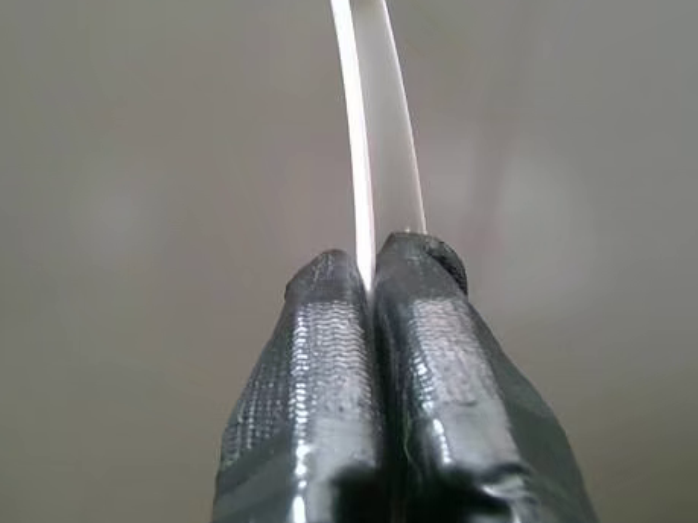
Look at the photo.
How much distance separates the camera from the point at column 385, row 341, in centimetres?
7.1 cm or so.
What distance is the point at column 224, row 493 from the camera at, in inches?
Maybe 2.4 in.
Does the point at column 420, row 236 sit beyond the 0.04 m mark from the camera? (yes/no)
Yes
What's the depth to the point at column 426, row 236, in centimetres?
About 9.8 cm.
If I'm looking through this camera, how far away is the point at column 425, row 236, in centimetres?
9.7 cm.
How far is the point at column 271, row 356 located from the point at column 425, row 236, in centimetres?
Approximately 3.8 cm.
